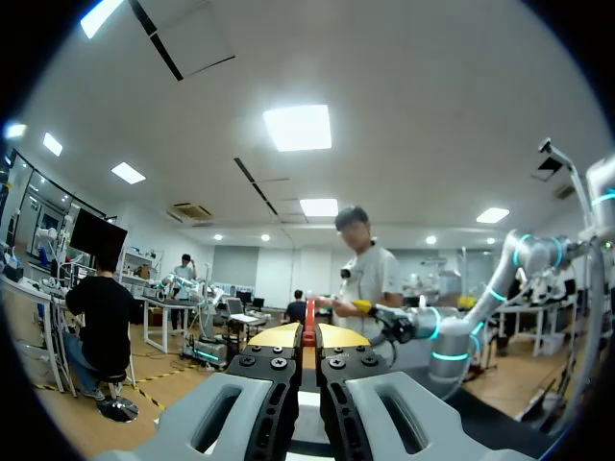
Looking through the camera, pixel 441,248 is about 196.2 inches away.
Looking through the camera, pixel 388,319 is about 17.8 inches away.
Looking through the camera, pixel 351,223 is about 42.0 inches away.
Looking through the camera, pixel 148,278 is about 130.2 inches away.
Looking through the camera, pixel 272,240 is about 196.5 inches away.
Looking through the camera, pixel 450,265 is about 184.3 inches away.
